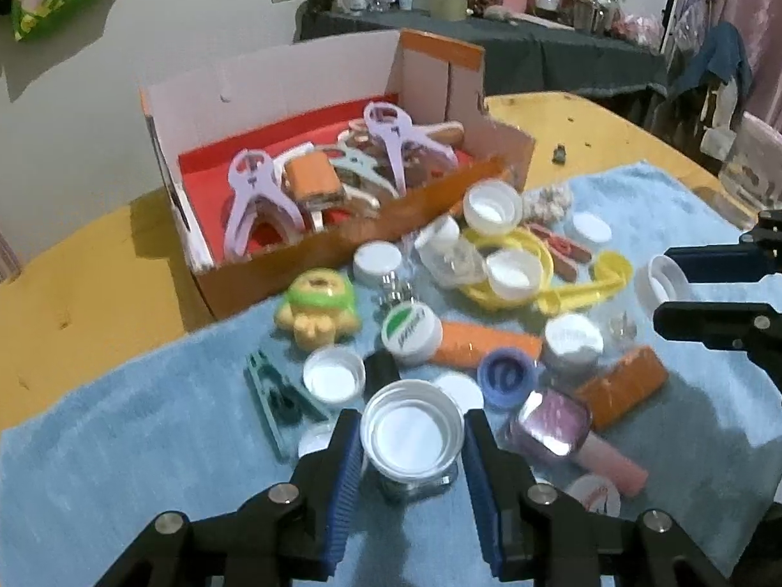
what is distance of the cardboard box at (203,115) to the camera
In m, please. 0.291 m
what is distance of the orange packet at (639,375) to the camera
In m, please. 0.201 m
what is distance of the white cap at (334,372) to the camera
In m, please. 0.195 m
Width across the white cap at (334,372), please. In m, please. 0.032 m
